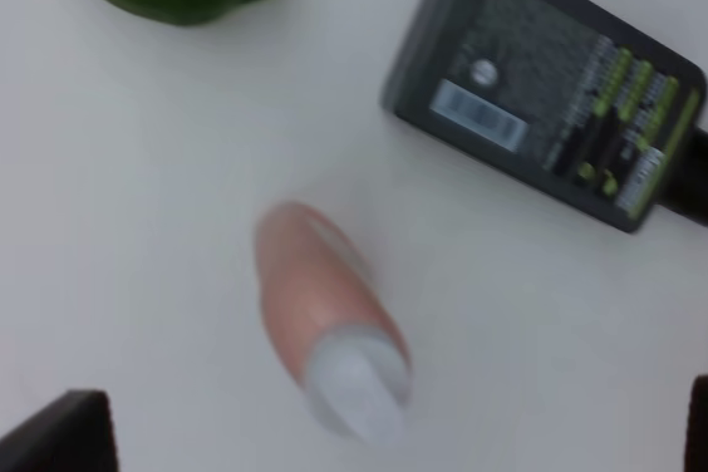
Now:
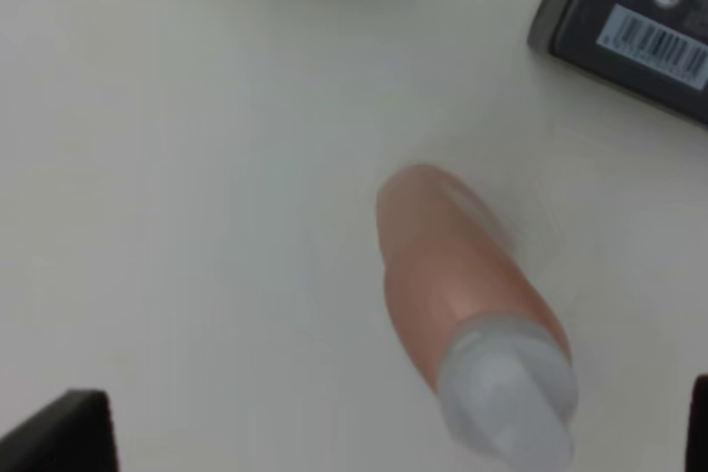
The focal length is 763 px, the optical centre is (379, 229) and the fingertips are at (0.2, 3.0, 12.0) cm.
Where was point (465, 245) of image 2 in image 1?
[325, 268]
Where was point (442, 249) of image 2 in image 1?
[306, 270]
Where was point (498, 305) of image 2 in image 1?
[350, 316]
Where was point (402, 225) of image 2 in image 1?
[274, 251]
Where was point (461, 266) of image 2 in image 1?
[321, 285]
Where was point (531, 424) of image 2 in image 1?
[374, 407]
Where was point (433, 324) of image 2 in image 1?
[299, 332]
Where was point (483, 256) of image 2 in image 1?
[340, 278]
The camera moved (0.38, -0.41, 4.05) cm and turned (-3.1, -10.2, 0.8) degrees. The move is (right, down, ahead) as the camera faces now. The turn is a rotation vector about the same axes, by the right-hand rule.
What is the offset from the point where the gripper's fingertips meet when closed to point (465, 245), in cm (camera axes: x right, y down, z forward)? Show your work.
Match in image 1: (325, 268)
Lens distortion: small, but the parallax is too slight for a reliable depth
Depth by eye: about 18.4 cm
Right of the camera = (x - centre x) * depth / focal length = (465 - 379) * 18.4 / 763 = 2.1 cm
Down from the camera = (y - centre y) * depth / focal length = (245 - 229) * 18.4 / 763 = 0.4 cm
From the fingertips = (right, down, depth) - fingertips = (2.1, 0.4, 18.4) - (0.2, 3.0, 12.0) = (1.9, -2.6, 6.4) cm
Would the fingertips close on that exact spot? no
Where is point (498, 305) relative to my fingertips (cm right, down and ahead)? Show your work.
Match in image 1: (350, 316)
Lens distortion: small
Without the rotation = (350, 316) rotated by (3.1, 10.2, -0.8) degrees = (487, 274)
Disparity in y = 274 - 305 = -31 px
Pixels from centre = 274 - 229 = 45 px
Depth = (focal length * move down - pixels from centre * move ahead) / disparity = (763 * (-0.41) - 45 * 4.05) / (-31) = (-312.83 - 182.25) / (-31) = -495.08 / (-31) = 16.0 cm
Right of the camera = (x - centre x) * depth / focal length = (498 - 379) * 16.0 / 763 = 2.5 cm
Down from the camera = (y - centre y) * depth / focal length = (305 - 229) * 16.0 / 763 = 1.6 cm
From the fingertips = (right, down, depth) - fingertips = (2.5, 1.6, 16.0) - (0.2, 3.0, 12.0) = (2.3, -1.4, 4.0) cm
Would the fingertips close on that exact spot? no
